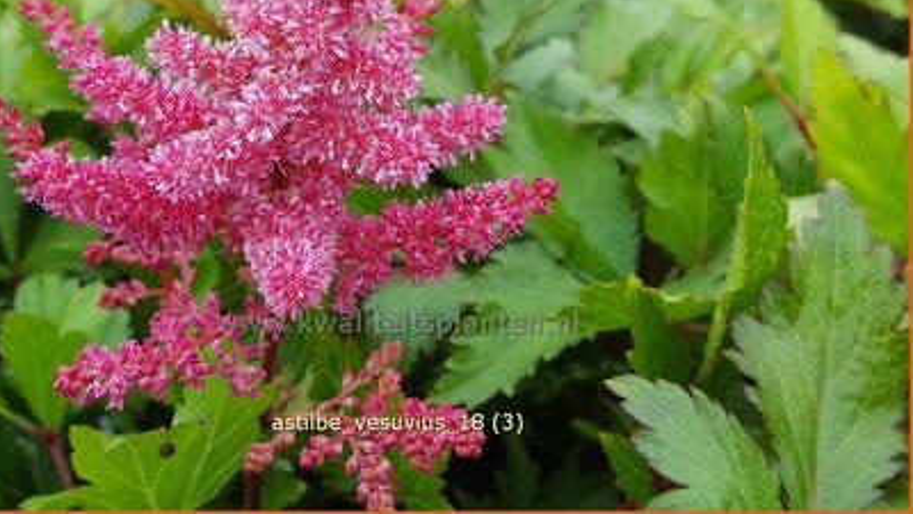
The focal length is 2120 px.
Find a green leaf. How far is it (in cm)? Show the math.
Pixel: (752, 243)
Opposite edges: (701, 380), (752, 115)
Size in the image = √((752 - 701)² + (380 - 115)²) = 270 px
Real size ≈ 6.5 cm
Depth = focal length · real size / size in the image = 2120 · 6.5 / 270 = 51.0 cm
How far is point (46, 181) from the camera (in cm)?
45.5
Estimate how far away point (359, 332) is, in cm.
52.6
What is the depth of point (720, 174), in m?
0.582
